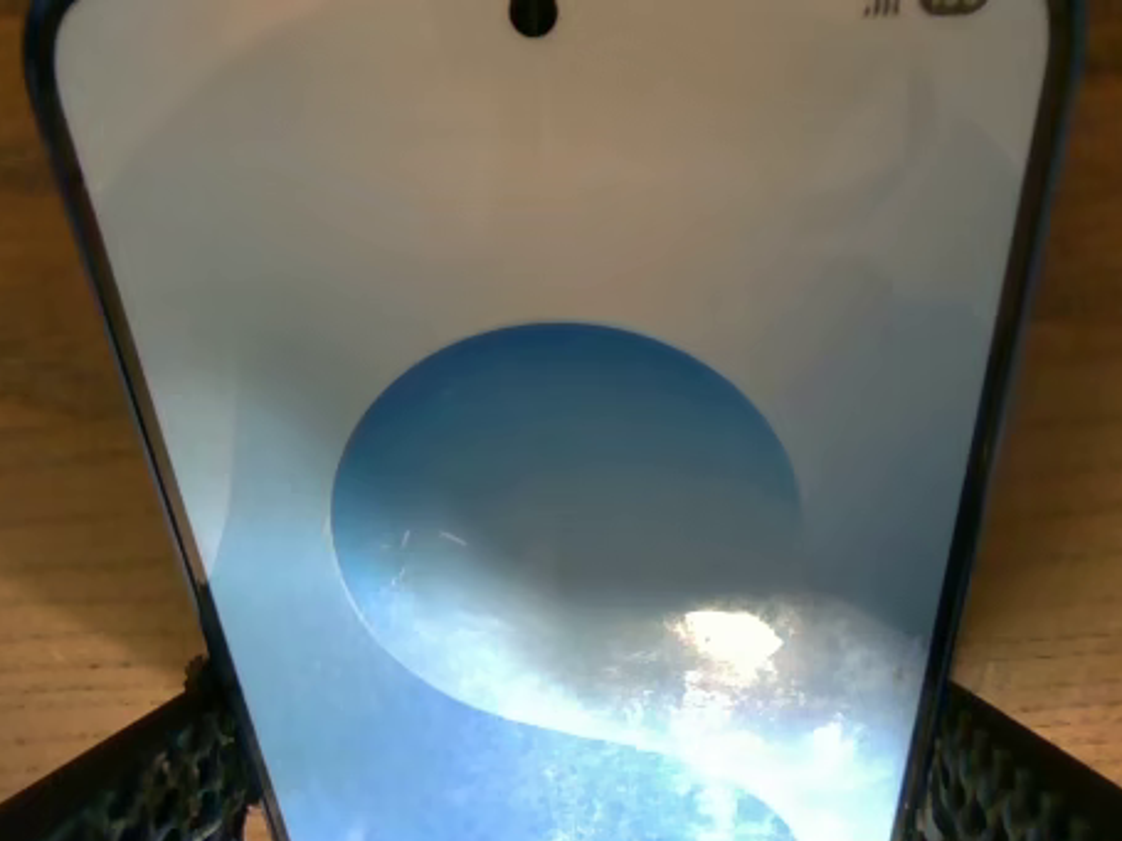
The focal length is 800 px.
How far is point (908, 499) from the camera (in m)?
0.07
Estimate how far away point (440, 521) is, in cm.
7.5
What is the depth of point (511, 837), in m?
0.09
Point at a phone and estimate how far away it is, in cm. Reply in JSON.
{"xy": [563, 267], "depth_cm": 6.4}
